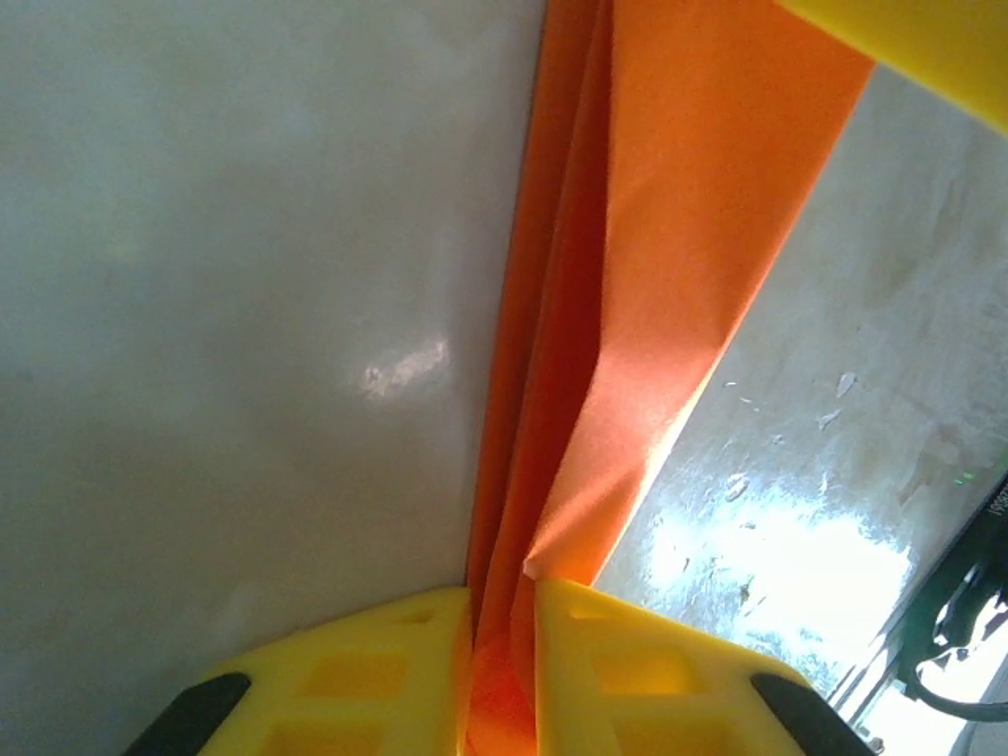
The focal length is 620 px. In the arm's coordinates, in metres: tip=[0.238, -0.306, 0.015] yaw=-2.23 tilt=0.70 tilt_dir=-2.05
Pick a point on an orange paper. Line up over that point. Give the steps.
Orange paper: at (687, 117)
Where the gripper would land: (498, 609)
Gap right in the picture ≈ 0.023 m
Gap up in the picture ≈ 0.070 m
Picture right, in the arm's axes = (cos(yaw), sin(yaw)) = (cos(-2.23), sin(-2.23)) = (-0.612, -0.790)
Picture up, in the arm's axes = (-sin(yaw), cos(yaw)) = (0.790, -0.612)
Move = gap right * picture right + gap up * picture up = 0.023 * (-0.612, -0.790) + 0.070 * (0.790, -0.612) = (0.041, -0.061) m
Goal = tip + move = (0.238, -0.306) + (0.041, -0.061) = (0.279, -0.367) m
Distance to move = sqrt(0.041^2 + (-0.061)^2) = 0.073 m
Lined up already (within 0.02 m)? 0.073 >= 0.02, so no
